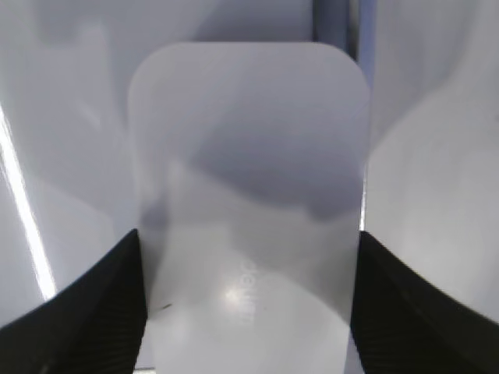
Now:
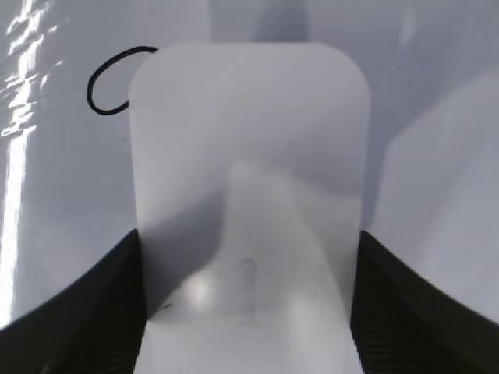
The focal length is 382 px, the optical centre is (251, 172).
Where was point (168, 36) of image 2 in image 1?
out of view
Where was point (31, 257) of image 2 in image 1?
out of view
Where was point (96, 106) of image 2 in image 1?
out of view
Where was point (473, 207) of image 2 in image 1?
out of view
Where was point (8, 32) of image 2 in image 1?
out of view
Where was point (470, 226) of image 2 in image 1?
out of view
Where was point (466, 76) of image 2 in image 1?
out of view
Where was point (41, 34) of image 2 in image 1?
out of view
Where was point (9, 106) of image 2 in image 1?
out of view
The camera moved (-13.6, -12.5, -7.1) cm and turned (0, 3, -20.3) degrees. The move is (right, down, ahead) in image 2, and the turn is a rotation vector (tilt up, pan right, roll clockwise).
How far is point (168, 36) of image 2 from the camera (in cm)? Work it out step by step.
Match in image 1: out of view, so can't triangulate
Depth by eye ≈ 15.3 cm
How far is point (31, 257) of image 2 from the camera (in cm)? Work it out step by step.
Match in image 1: out of view, so can't triangulate
Depth by eye ≈ 19.8 cm
